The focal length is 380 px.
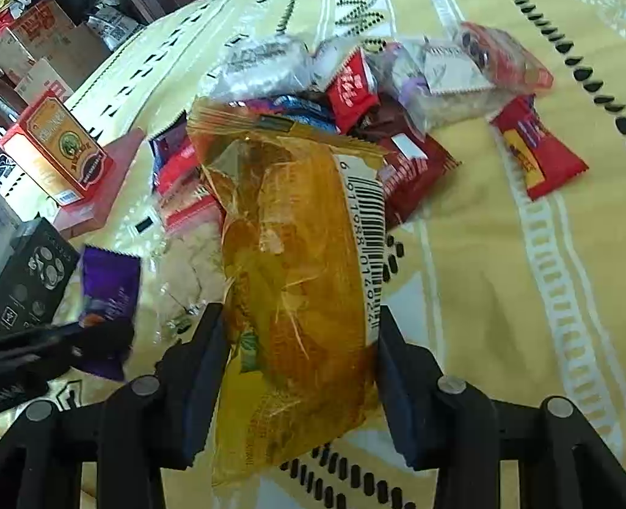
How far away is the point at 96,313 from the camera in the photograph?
18.4 cm

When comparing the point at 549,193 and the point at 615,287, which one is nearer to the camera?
the point at 615,287

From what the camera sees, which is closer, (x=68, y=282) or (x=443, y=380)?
(x=443, y=380)

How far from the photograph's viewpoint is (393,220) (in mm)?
219

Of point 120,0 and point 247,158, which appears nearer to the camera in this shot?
point 247,158

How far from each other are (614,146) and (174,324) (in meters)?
0.320

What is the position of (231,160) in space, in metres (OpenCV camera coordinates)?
(-0.021, -0.024, 0.093)

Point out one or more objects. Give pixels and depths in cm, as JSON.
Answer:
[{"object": "black box", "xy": [31, 277], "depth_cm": 31.3}, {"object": "purple wrapper", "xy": [110, 296], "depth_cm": 18.9}, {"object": "orange box", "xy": [55, 143], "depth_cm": 36.5}, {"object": "long yellow-orange packet", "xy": [300, 253], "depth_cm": 9.2}]

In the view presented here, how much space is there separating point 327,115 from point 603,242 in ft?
0.712

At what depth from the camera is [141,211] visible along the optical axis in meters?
0.365

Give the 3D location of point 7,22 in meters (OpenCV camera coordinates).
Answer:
(-1.603, -1.169, 1.178)

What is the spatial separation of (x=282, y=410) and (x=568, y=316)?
136 mm

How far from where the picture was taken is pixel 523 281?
16.5 centimetres

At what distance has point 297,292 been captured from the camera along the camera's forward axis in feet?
0.303

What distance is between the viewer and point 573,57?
222 millimetres

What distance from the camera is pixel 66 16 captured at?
54.64 inches

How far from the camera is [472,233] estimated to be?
0.633 feet

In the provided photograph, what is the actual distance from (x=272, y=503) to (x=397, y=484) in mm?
58
